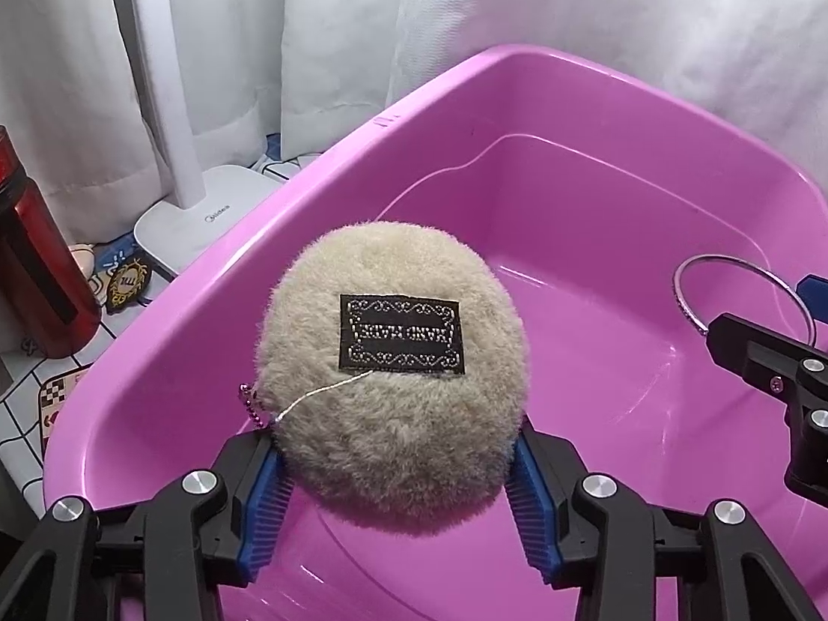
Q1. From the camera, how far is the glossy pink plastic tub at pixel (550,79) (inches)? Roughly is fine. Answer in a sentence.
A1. Seen from the camera, the glossy pink plastic tub at pixel (550,79) lies at a depth of 11in.

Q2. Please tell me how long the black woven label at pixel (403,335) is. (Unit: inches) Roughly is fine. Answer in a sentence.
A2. The physical length of the black woven label at pixel (403,335) comes to roughly 1in.

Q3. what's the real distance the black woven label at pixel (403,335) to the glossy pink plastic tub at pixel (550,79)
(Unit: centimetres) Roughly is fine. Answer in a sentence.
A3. The distance from the black woven label at pixel (403,335) to the glossy pink plastic tub at pixel (550,79) is 26cm.

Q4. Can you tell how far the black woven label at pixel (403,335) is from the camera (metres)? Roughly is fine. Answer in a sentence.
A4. In camera coordinates, the black woven label at pixel (403,335) has a depth of 0.09m.

